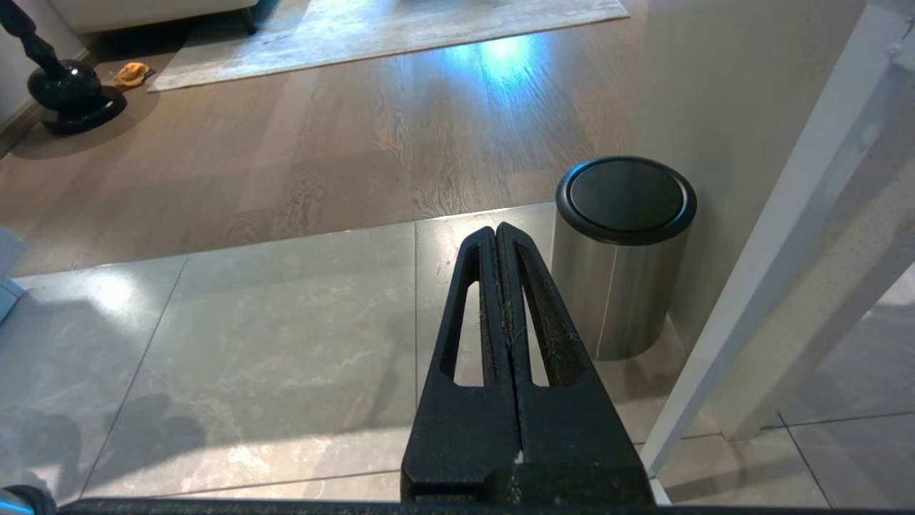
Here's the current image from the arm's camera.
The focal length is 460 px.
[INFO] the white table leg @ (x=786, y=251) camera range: 10.3 inches
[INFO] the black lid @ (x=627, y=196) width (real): 7.9 inches
